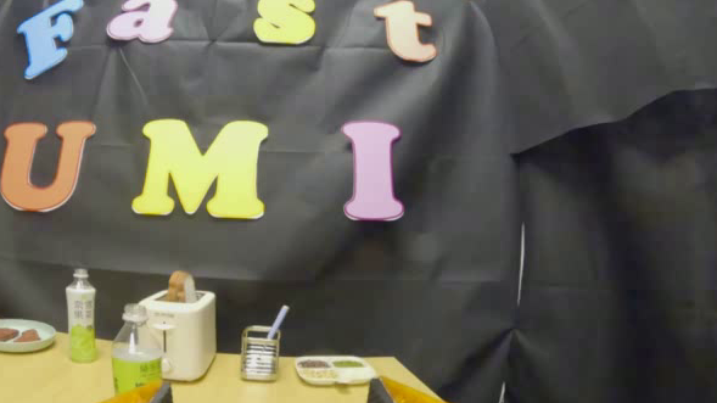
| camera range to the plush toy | No plush toy visible. |
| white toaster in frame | True. |
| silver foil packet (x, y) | Can't see any silver foil packet. |
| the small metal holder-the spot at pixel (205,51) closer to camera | The small metal holder. |
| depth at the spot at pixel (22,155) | 81.9 centimeters. |
